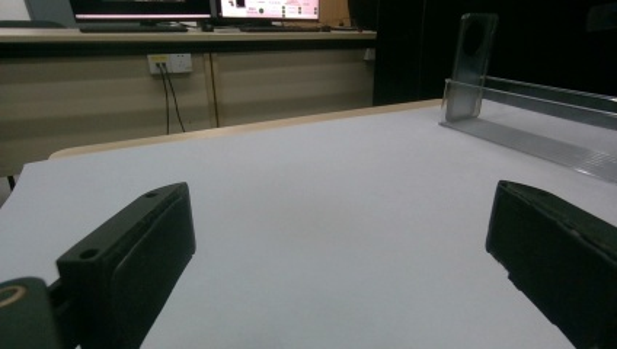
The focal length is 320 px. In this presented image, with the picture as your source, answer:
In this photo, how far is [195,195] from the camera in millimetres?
306

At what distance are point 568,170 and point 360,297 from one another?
0.340 meters

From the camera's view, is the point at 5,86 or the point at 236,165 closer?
the point at 236,165

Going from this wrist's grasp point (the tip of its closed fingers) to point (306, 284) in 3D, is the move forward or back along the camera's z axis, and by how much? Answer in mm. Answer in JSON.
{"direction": "forward", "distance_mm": 96}

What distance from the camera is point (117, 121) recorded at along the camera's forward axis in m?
1.330

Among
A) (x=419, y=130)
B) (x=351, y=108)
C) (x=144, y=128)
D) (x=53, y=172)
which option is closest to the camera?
(x=53, y=172)

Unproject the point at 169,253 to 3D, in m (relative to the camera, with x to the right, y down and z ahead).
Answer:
(-0.035, 0.020, 0.079)

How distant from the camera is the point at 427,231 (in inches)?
10.37

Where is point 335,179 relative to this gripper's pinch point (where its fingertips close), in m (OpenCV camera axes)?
(0.019, -0.002, 0.229)

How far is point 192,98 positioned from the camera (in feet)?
4.778

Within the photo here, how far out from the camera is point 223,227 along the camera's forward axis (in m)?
0.262

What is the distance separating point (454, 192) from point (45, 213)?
0.382 m

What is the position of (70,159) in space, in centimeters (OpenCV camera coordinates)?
(-27.9, -1.8, 36.7)

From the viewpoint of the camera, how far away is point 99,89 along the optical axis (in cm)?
125.2

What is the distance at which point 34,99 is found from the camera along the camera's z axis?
115.9 centimetres

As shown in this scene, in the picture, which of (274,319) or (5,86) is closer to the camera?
(274,319)

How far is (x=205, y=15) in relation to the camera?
164.1cm

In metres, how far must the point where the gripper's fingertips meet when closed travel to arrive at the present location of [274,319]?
0.110

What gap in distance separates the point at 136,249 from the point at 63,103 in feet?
4.900

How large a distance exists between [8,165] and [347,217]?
1.498 meters

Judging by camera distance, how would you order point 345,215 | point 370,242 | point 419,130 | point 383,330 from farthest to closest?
1. point 419,130
2. point 345,215
3. point 370,242
4. point 383,330

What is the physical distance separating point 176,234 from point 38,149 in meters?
1.537

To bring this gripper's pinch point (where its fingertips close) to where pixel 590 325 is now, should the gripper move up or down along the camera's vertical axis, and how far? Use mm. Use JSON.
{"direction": "down", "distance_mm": 23}

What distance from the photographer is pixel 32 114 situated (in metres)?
1.174

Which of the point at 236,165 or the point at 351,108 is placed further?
the point at 351,108

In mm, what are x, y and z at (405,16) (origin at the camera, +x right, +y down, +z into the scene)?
(426, -702, 1392)

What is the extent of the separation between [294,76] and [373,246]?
1.570 meters
